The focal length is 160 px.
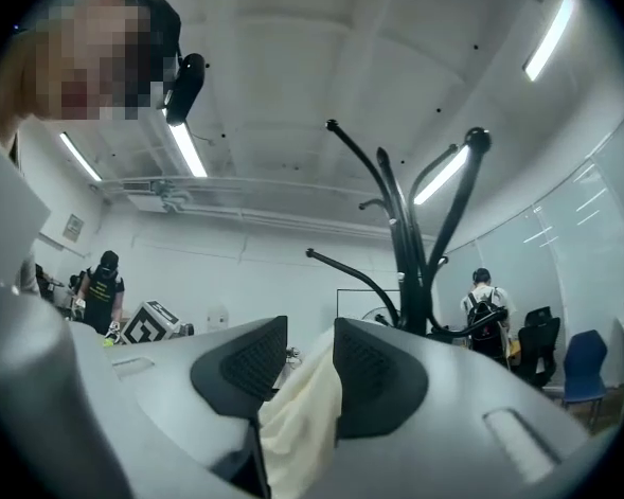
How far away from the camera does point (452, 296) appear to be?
7.365 ft

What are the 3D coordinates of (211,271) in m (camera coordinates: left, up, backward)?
(1.684, -0.389, -2.429)

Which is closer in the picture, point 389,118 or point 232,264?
point 389,118

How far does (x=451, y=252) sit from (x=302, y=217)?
274.4 cm

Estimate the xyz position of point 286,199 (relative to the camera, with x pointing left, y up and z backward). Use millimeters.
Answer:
(487, 946, -2930)

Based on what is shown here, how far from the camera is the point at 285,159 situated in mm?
2454

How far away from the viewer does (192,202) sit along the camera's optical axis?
240.9 centimetres

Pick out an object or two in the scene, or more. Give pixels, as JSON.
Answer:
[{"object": "cloth", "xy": [301, 417]}]

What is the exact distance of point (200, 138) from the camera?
183.7cm

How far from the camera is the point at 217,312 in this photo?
2.123 m

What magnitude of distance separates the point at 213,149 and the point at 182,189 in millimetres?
898

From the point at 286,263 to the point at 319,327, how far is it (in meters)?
1.191

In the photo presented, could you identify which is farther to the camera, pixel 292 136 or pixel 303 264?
pixel 303 264

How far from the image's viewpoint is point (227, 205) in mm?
2727

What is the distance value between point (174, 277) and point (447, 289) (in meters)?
4.858

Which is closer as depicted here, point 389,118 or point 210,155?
point 389,118

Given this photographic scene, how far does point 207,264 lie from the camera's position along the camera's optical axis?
2457mm

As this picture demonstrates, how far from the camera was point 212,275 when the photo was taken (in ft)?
7.902
